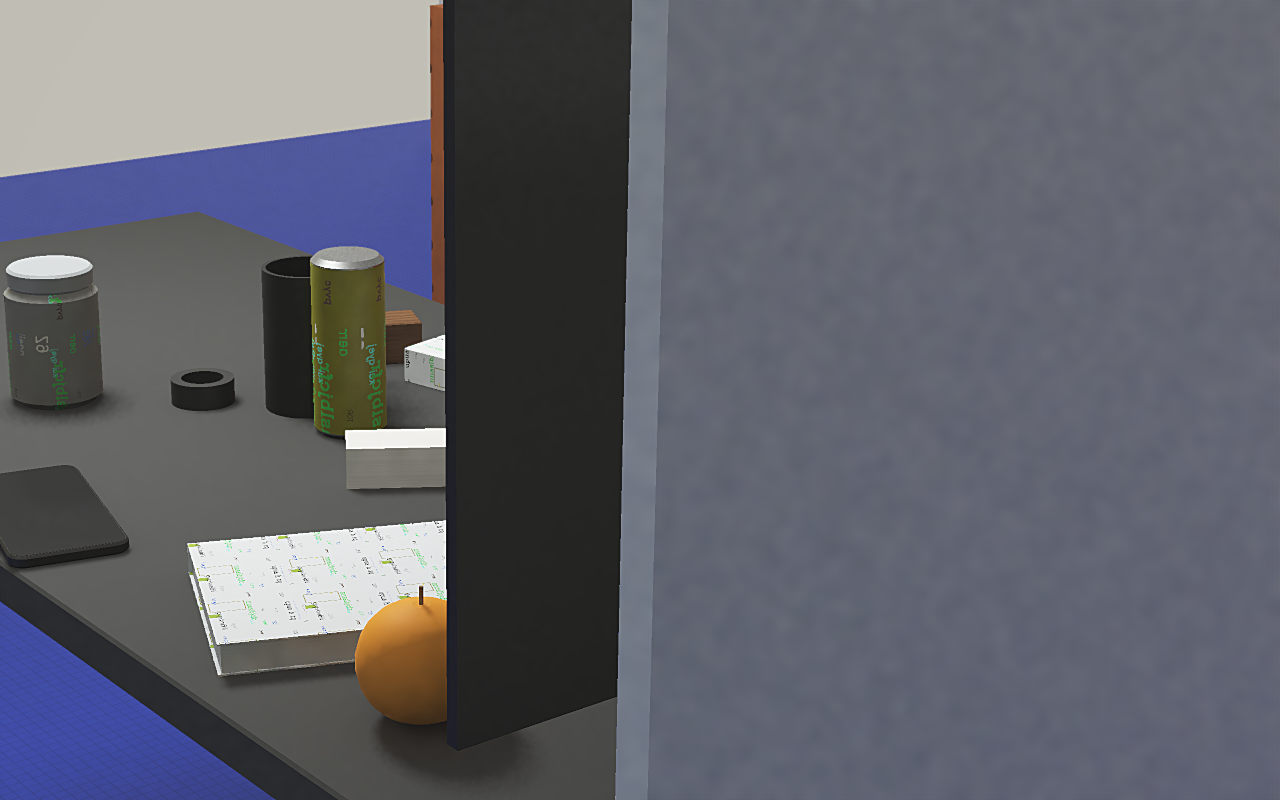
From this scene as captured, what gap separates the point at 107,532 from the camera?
1408 mm

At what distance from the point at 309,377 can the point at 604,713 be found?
0.532 m

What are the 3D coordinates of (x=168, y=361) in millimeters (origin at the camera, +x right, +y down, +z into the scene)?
(-380, -31, 1778)

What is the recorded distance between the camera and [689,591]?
2.871 feet

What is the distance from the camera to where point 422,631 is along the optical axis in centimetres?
115.2

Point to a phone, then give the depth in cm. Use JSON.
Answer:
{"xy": [54, 518], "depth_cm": 142.9}

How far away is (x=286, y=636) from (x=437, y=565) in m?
0.131

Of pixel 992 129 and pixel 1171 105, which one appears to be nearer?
pixel 992 129

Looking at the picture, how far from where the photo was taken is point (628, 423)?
2.799 ft

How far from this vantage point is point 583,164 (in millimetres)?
947

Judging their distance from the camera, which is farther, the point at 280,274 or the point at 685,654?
the point at 280,274

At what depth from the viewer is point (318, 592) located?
4.254 feet

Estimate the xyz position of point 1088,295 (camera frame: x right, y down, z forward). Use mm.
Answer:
(203, -47, 998)

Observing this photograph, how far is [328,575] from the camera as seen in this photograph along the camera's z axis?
1321 millimetres

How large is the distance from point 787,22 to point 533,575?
0.292 meters

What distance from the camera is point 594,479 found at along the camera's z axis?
0.999 metres

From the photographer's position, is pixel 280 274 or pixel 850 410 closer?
pixel 850 410

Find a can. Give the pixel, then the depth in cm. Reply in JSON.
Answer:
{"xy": [348, 340], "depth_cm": 158.1}

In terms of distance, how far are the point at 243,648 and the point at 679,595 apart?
1.430ft
